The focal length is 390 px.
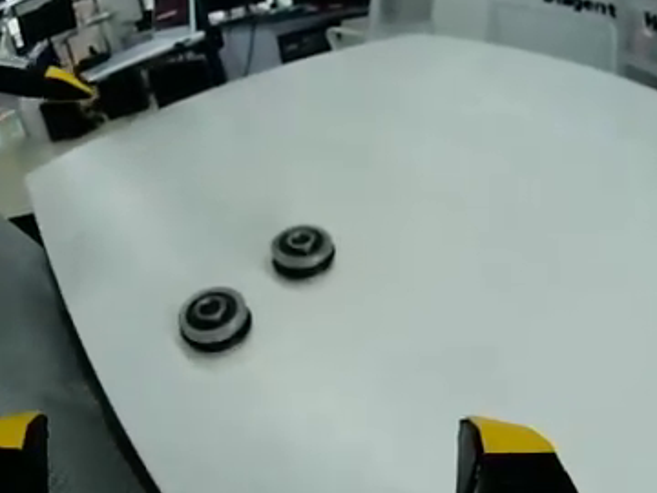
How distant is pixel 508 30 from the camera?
105.8 cm

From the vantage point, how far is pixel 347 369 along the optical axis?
0.20 m

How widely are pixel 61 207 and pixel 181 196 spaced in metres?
0.17

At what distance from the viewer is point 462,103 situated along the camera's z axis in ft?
1.71

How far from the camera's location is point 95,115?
3031 mm

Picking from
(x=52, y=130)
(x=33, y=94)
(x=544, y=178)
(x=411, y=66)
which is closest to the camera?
(x=33, y=94)

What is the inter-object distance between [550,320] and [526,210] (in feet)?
0.40

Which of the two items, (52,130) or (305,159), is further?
(52,130)

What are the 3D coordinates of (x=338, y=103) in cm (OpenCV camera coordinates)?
(2.0, -21.0, 54.5)

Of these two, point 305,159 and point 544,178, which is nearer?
point 544,178

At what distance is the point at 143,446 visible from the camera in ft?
0.53

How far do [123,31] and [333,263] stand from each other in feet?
16.45

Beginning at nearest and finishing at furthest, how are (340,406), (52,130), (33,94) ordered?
(340,406)
(33,94)
(52,130)

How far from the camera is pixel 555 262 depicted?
251mm

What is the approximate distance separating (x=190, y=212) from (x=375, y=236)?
6.67 inches

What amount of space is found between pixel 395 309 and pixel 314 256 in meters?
0.06

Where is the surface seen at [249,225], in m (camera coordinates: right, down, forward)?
(-0.065, -0.017, 0.313)

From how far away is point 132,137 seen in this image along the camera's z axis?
0.54 meters

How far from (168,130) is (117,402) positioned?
0.46 metres

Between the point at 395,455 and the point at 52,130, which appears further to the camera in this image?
the point at 52,130

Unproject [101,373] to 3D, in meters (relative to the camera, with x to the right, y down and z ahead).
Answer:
(-0.136, 0.081, 0.198)

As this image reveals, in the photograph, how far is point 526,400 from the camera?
6.82 inches

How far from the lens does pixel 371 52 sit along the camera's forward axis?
0.86 m
